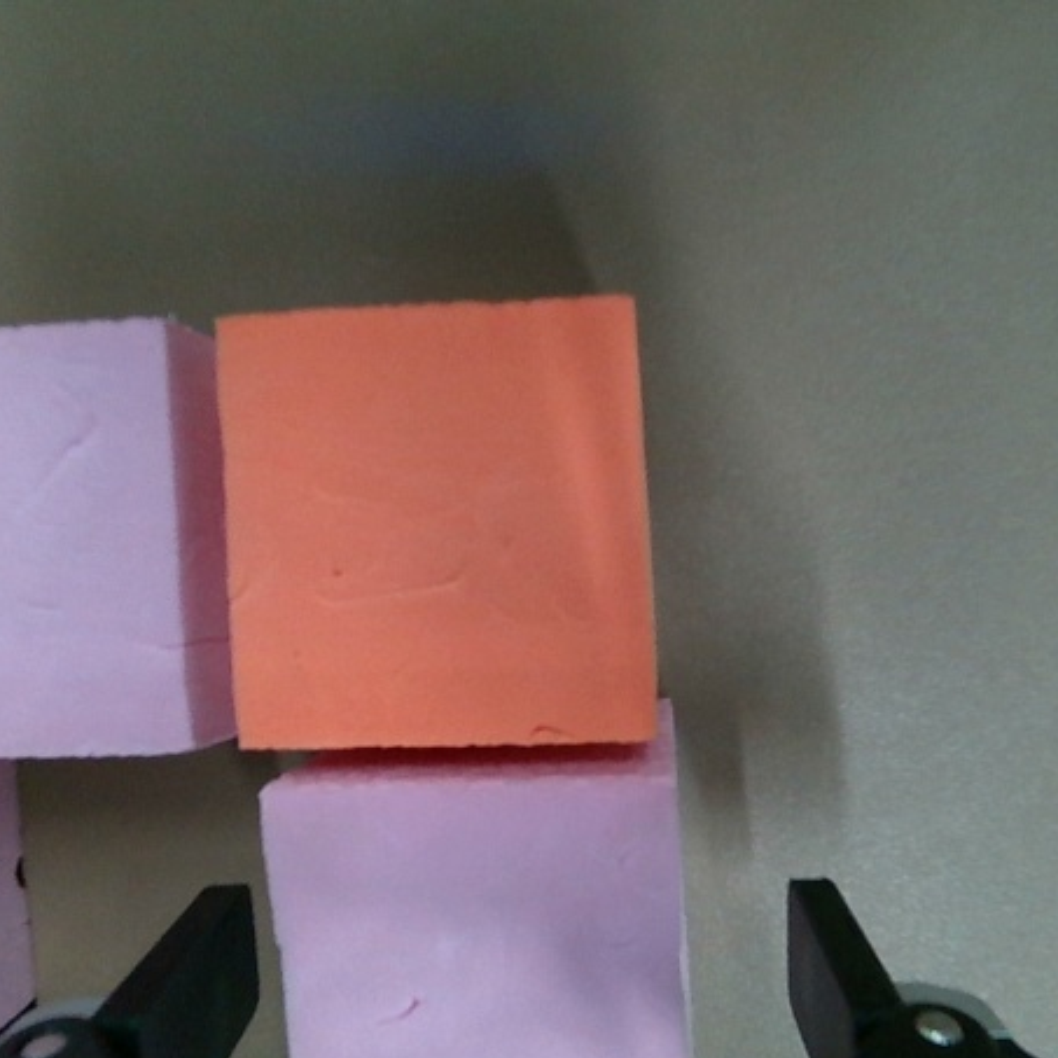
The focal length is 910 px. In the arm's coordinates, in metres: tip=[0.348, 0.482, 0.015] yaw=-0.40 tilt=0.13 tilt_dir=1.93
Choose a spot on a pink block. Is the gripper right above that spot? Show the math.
Pink block: at (472, 935)
Going straight down, the gripper lands at: (522, 893)
Error right in the picture ≈ -0.001 m
Error up in the picture ≈ 0.009 m (as if seen from straight overhead; perspective puts the point's pixel below the landing spot)
Picture right, in the arm's axes = (cos(yaw), sin(yaw)) = (cos(-0.40), sin(-0.40)) = (0.921, -0.389)
Picture up, in the arm's axes = (-sin(yaw), cos(yaw)) = (0.389, 0.921)
Move = error right * picture right + error up * picture up = -0.001 * (0.921, -0.389) + 0.009 * (0.389, 0.921) = (0.003, 0.009) m
New position = tip + move = (0.348, 0.482) + (0.003, 0.009) = (0.351, 0.491) m
Distance to move = sqrt(0.003^2 + 0.009^2) = 0.009 m
Lined up (within 0.02 m)? 0.009 < 0.02, so yes
